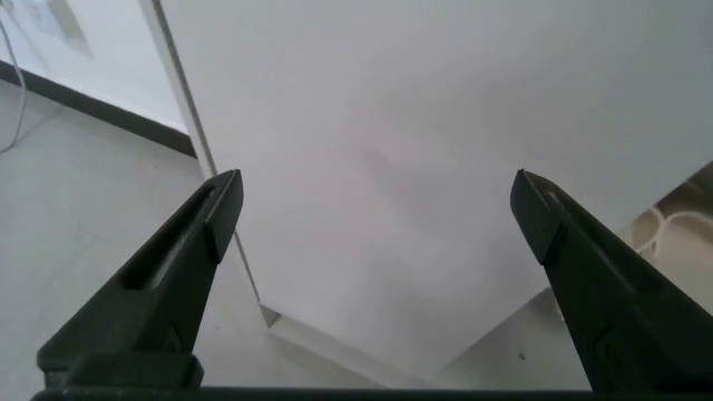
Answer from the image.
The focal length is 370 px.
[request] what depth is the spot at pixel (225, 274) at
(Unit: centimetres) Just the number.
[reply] 65.6
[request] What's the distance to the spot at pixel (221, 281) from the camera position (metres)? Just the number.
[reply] 0.650
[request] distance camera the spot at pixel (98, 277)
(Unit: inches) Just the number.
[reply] 23.7
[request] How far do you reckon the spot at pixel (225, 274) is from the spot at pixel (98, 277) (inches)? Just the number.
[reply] 7.9
